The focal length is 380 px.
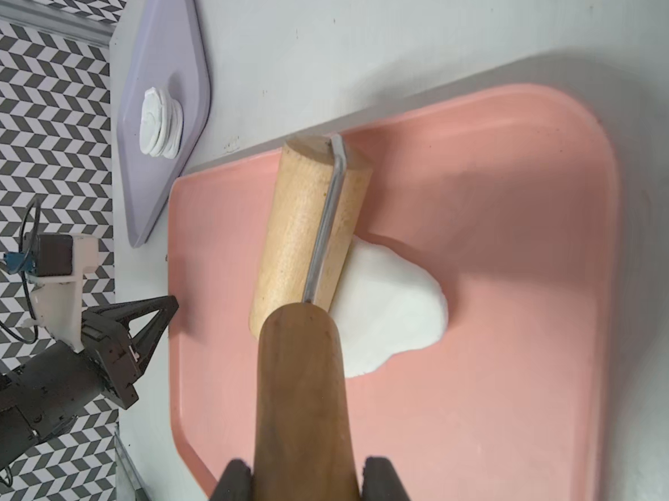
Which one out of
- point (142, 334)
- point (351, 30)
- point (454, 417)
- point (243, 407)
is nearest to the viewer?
point (454, 417)

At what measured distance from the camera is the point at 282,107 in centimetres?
25.0

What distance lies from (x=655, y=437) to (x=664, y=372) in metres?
0.018

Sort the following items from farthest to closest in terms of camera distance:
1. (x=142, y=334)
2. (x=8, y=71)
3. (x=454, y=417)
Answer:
1. (x=8, y=71)
2. (x=142, y=334)
3. (x=454, y=417)

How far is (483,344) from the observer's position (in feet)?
0.512

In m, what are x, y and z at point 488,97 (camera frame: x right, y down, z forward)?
(0.054, -0.052, 0.148)

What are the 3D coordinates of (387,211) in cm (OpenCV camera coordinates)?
(2.4, -1.7, 18.5)

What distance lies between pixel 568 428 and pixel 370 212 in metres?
0.108

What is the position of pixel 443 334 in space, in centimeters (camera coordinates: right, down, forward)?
(4.3, 3.2, 16.5)

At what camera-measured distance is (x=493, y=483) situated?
0.153 m

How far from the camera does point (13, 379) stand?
0.887 ft

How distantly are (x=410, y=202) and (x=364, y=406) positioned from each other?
98mm

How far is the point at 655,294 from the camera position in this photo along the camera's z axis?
0.120 meters

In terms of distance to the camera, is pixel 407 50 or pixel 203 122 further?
pixel 203 122

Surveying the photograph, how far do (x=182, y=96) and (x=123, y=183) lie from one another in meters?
0.243

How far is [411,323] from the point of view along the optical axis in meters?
0.168

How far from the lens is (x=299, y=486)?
0.072 metres

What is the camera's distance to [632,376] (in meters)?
0.124

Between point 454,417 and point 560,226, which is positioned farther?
point 454,417

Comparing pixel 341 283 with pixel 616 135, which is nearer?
pixel 616 135

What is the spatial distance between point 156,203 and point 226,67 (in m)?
0.187

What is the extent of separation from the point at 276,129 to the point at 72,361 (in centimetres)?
25.7

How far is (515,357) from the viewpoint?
0.148 m
